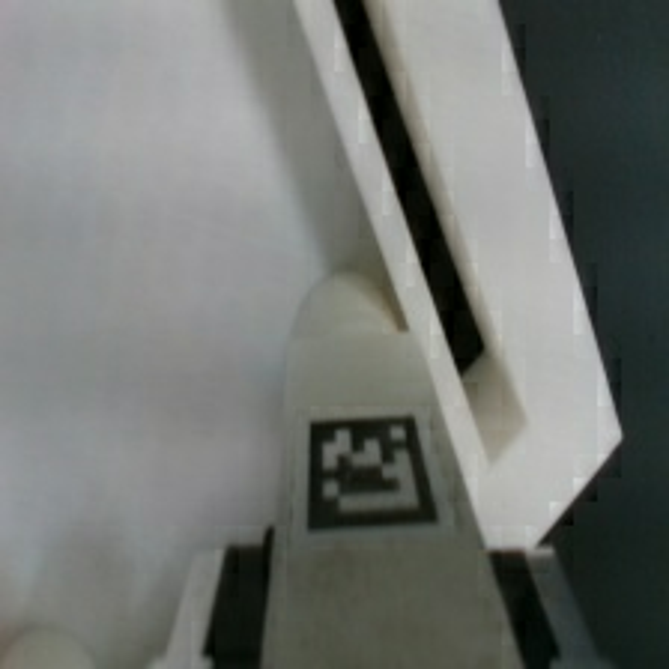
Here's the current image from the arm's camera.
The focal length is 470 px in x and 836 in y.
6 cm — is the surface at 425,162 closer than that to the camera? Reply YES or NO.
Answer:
NO
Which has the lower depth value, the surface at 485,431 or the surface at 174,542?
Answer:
surface at 485,431
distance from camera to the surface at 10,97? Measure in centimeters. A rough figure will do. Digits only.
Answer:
12
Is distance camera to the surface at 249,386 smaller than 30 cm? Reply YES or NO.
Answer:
YES
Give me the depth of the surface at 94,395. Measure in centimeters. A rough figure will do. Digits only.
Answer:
14
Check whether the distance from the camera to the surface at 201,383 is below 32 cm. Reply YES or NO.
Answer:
YES
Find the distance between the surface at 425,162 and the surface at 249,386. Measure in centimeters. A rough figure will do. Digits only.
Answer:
6
